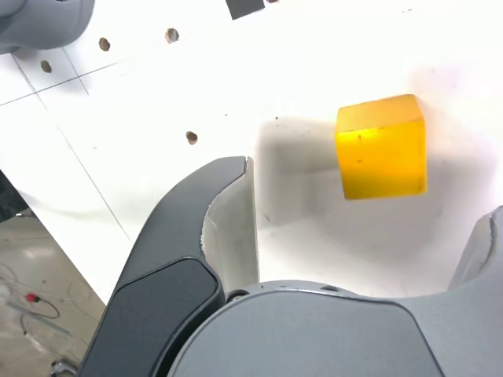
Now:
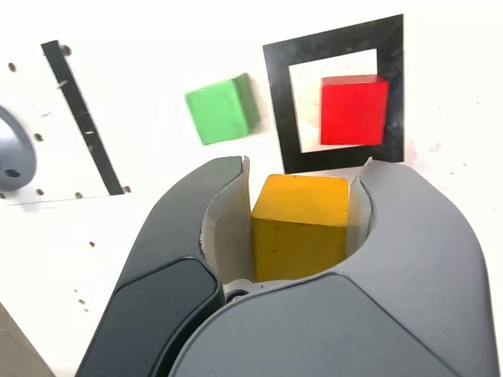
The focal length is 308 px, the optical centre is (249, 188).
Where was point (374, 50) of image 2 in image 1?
out of view
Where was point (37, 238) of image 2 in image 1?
[107, 139]
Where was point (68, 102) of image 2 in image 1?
out of view
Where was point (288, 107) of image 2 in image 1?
out of view
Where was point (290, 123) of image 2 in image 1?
out of view
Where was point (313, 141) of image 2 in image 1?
out of view
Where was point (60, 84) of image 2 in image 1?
out of view
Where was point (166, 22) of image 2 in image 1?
out of view
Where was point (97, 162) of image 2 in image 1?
out of view
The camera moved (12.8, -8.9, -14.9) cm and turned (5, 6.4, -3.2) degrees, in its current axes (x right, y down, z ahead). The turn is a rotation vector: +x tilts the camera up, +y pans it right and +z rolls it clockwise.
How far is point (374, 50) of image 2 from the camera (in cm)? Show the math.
In image 1: out of view, so can't triangulate
Depth by eye: about 21.6 cm
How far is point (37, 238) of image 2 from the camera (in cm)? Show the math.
In image 1: (107, 139)
Lens distortion: small
With the camera's turn undone = (107, 139) rotated by (-5, -6.4, 3.2) degrees = (67, 155)
Parallax in y = 155 - 238 = -83 px
Pixels from centre = 155 - 188 = -33 px
Depth = (focal length * move down - pixels from centre * move ahead) / parallax = (308 * (-8.9) - (-33) * (-14.9)) / (-83) = (-2741.2 - 491.7) / (-83) = -3232.9 / (-83) = 39.0 cm
